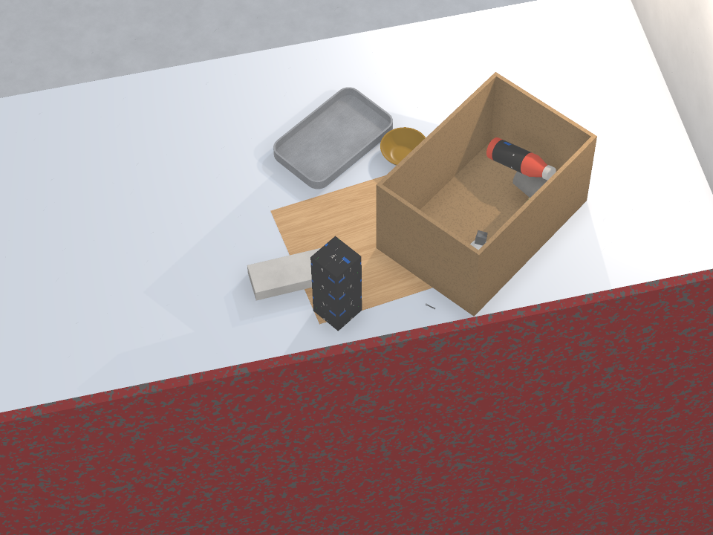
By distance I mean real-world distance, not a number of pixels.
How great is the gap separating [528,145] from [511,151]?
0.07 m

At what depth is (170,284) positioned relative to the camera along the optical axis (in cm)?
379.8

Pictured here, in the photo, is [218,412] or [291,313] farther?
[291,313]

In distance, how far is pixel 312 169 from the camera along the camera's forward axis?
3956mm

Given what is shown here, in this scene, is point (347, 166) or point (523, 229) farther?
point (347, 166)

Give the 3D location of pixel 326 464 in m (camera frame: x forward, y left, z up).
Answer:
(3.531, 0.057, -0.376)

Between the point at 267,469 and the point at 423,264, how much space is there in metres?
0.55

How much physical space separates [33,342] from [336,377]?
2.501 feet

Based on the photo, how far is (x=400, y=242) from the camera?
12.311ft

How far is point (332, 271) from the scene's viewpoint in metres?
3.58

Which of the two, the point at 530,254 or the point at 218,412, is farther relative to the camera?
the point at 530,254

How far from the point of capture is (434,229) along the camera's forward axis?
3617 millimetres

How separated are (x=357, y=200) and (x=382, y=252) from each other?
14.3 cm

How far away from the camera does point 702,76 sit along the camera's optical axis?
3833mm

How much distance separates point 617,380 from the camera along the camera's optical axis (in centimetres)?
352.1

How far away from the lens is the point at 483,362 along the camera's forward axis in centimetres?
334.9

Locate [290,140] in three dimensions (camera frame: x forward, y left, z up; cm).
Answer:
(400.1, 14.3, 27.5)
